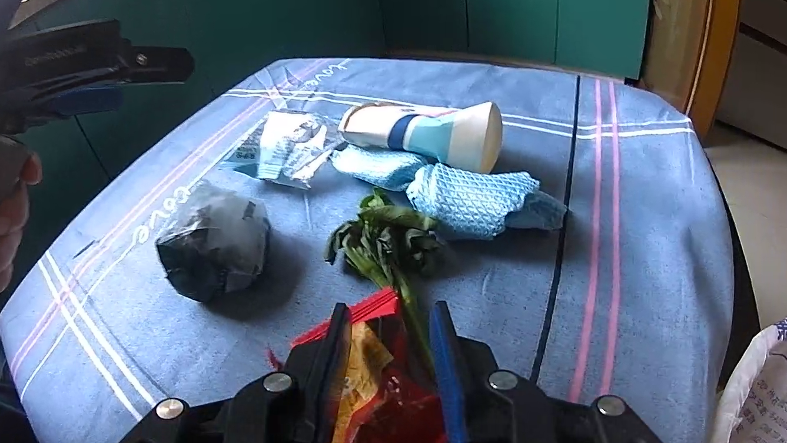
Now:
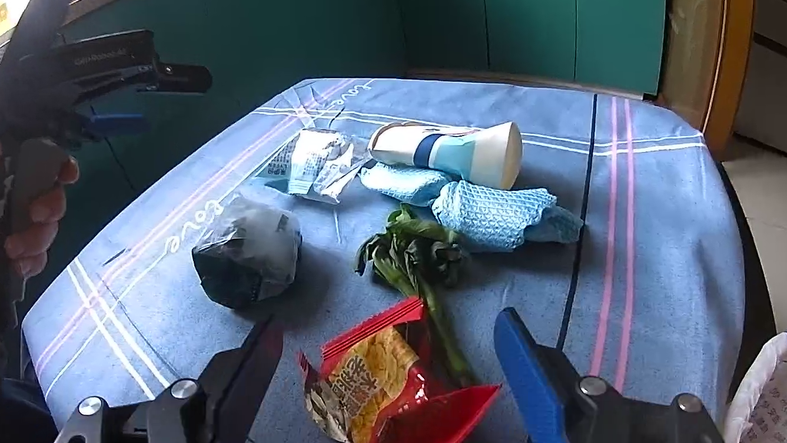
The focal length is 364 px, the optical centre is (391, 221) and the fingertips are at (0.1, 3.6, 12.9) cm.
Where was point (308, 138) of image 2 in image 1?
[278, 119]
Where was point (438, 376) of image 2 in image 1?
[414, 377]
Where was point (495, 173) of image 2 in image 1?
[474, 156]
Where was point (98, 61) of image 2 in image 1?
[54, 60]
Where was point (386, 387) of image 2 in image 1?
[359, 387]
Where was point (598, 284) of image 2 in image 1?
[584, 274]
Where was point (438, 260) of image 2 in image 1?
[413, 249]
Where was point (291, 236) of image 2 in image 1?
[259, 224]
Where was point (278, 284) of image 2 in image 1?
[246, 276]
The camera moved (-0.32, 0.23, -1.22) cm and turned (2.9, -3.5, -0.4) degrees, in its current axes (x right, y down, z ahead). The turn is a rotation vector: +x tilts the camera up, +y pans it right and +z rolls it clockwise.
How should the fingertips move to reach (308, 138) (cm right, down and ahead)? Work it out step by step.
In image 1: (278, 119)
Lens distortion: small
Corrected for the turn = (278, 119) rotated by (-2.9, 3.5, 0.4) degrees = (304, 139)
Shift in x = 304 - 308 = -4 px, too small to triangulate
Depth by eye: about 27.6 cm
Right of the camera: about -6.5 cm
Down from the camera: about -6.6 cm
Offset = (right, down, depth) - fingertips = (-6.5, -6.6, 27.6) - (0.1, 3.6, 12.9) = (-6.6, -10.2, 14.7) cm
Between the fingers? no
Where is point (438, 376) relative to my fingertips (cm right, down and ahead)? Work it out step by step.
In image 1: (414, 377)
Lens distortion: too large to triangulate
Depth by eye: about 15.5 cm
Right of the camera: about 2.2 cm
Down from the camera: about 7.1 cm
Offset = (right, down, depth) - fingertips = (2.2, 7.1, 15.5) - (0.1, 3.6, 12.9) = (2.1, 3.5, 2.6) cm
Between the fingers? no
